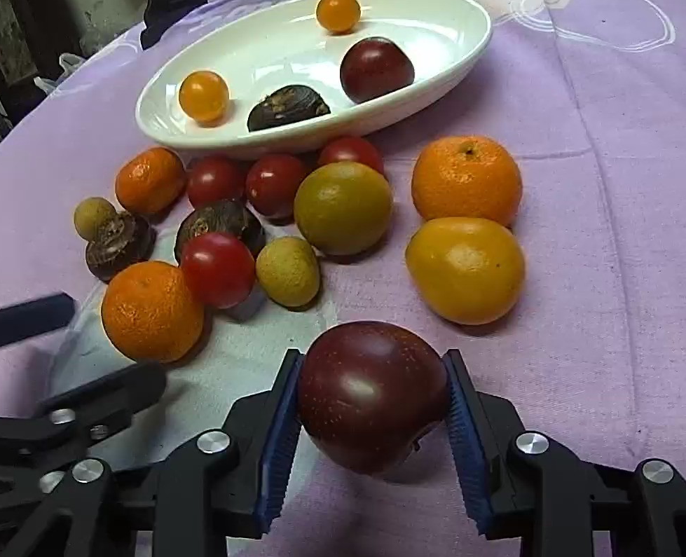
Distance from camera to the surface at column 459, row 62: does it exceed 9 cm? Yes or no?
Yes
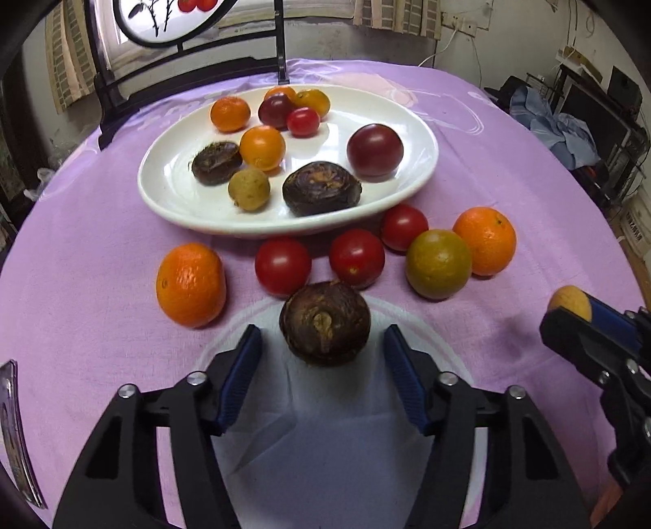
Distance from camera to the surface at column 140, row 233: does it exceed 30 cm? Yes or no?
No
